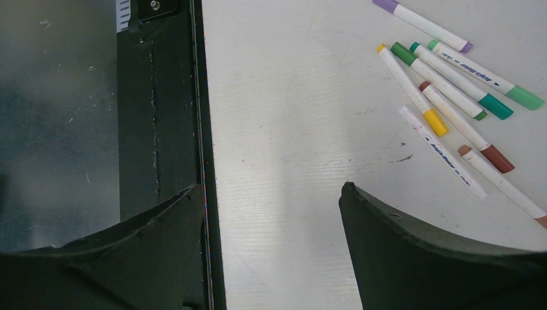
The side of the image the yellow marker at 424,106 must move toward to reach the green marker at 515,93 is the right.
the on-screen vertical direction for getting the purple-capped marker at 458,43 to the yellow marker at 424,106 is down
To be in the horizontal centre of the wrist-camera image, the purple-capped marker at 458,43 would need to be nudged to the left.
